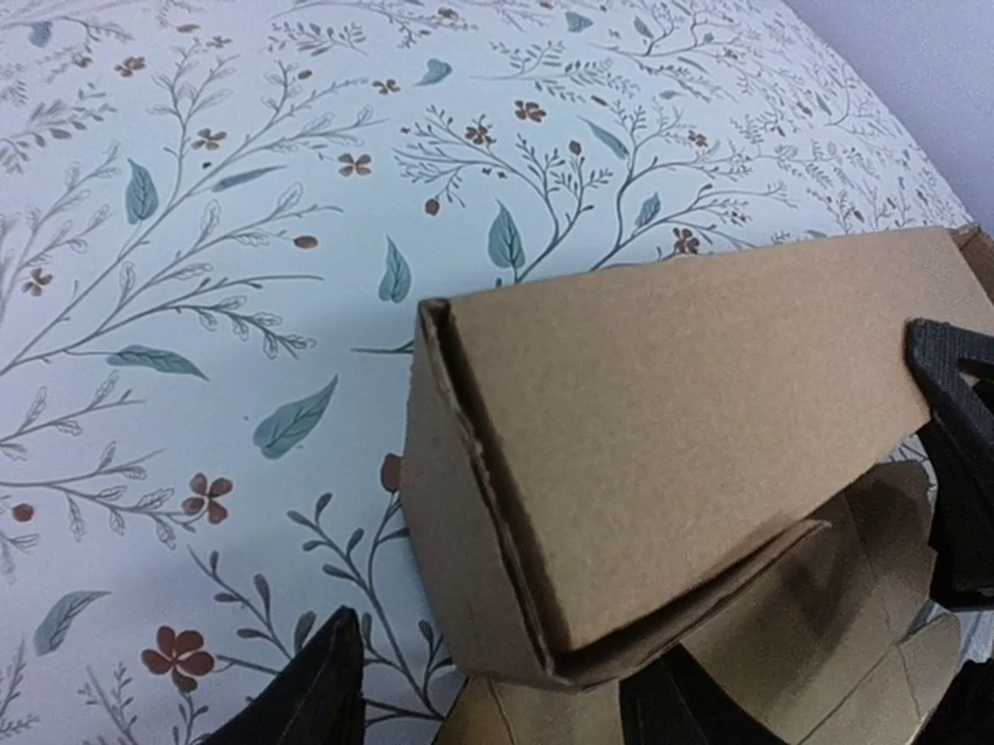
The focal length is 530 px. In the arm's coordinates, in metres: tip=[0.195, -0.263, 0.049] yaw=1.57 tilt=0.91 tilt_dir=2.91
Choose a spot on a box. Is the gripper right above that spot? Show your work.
Box: pixel (629, 435)
Going straight down, the gripper lands at: (493, 638)
Gap right in the picture ≈ 0.007 m
Gap up in the picture ≈ 0.029 m
Picture right, in the arm's axes = (cos(yaw), sin(yaw)) = (cos(1.57), sin(1.57)) = (0.001, 1.000)
Picture up, in the arm's axes = (-sin(yaw), cos(yaw)) = (-1.000, 0.001)
Move = gap right × picture right + gap up × picture up = 0.007 × (0.001, 1.000) + 0.029 × (-1.000, 0.001) = (-0.029, 0.007) m
Target = tip + move = (0.195, -0.263) + (-0.029, 0.007) = (0.166, -0.256) m
Length of the move = √((-0.029)² + 0.007²) = 0.030 m
Lined up (within 0.02 m)? 0.030 ≥ 0.02, so no
